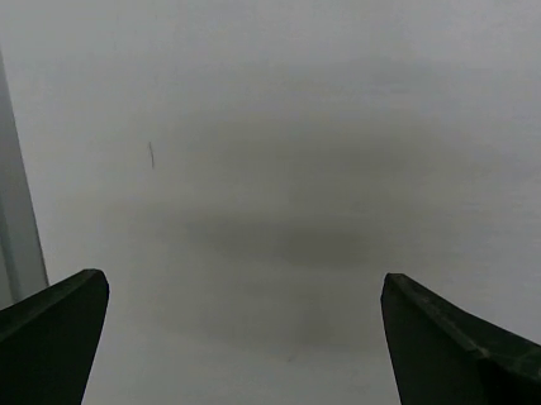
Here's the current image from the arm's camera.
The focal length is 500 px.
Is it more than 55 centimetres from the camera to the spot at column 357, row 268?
no
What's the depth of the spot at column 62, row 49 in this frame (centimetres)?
The depth is 25.3 centimetres.
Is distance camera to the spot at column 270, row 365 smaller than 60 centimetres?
yes
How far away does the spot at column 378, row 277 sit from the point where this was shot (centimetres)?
26.0 centimetres.
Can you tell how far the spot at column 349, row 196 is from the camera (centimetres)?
About 24.8 centimetres from the camera.
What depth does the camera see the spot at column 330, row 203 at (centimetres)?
Close to 25.1 centimetres.
